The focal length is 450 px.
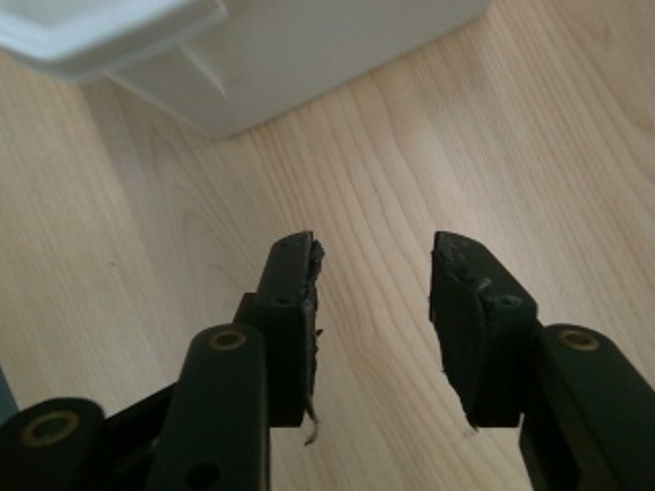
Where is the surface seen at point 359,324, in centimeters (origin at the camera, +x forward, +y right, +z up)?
(21.7, 1.6, -3.8)

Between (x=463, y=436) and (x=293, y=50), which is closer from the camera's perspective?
(x=293, y=50)

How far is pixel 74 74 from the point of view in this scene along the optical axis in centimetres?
12.0

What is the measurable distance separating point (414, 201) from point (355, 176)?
0.102 ft

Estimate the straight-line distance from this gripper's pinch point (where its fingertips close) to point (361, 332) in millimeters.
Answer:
111

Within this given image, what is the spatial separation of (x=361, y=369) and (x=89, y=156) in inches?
6.89

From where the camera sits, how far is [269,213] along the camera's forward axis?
8.70 inches

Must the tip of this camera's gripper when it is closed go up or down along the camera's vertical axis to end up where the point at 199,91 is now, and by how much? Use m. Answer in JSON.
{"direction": "up", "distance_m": 0.064}

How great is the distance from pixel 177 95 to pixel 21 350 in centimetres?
16.7

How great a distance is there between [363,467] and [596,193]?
173 mm

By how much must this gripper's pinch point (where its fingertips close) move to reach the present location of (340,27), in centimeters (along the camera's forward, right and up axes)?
(5.6, -0.7, 8.9)

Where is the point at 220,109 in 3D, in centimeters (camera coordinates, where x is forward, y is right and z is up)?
(18.9, -4.5, 5.7)

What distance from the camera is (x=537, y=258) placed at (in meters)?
0.208

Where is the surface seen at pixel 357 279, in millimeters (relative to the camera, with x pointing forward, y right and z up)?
(217, 15, -16)

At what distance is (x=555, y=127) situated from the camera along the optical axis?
0.207 m

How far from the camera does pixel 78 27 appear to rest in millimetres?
109

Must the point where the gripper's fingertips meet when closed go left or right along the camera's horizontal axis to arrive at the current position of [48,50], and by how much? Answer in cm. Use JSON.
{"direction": "left", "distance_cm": 7.9}

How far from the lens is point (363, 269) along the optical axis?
0.217 metres

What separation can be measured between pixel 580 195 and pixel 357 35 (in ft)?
0.415

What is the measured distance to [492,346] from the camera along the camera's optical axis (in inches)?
2.82

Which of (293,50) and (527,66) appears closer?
(293,50)

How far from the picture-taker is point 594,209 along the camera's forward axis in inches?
8.10

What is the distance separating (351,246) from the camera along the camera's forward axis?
0.712 ft

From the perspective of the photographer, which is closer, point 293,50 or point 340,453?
point 293,50

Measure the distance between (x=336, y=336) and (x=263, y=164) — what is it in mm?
92
